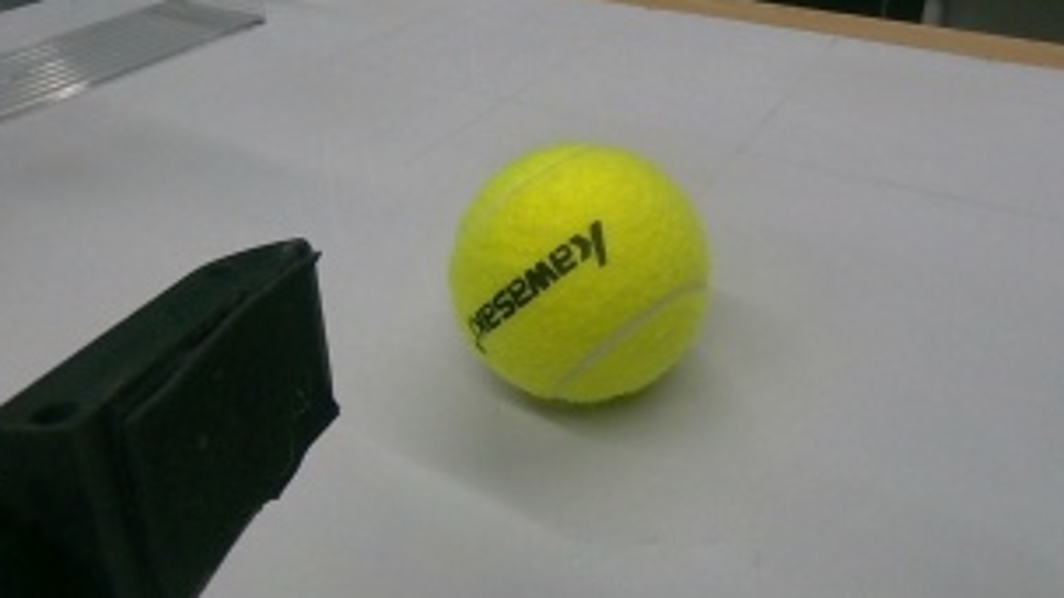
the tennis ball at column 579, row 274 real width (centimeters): 6
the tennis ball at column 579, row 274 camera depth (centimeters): 17
